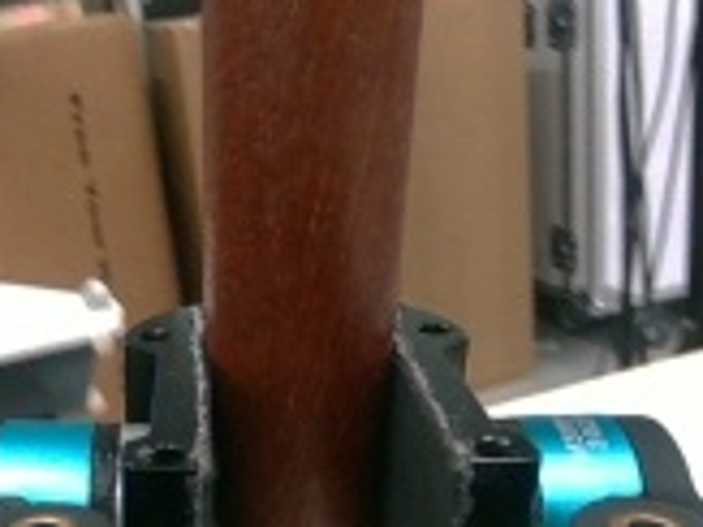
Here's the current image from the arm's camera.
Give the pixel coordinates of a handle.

(308, 239)

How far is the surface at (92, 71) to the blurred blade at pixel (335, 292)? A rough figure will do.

There isn't a blurred blade in this view.

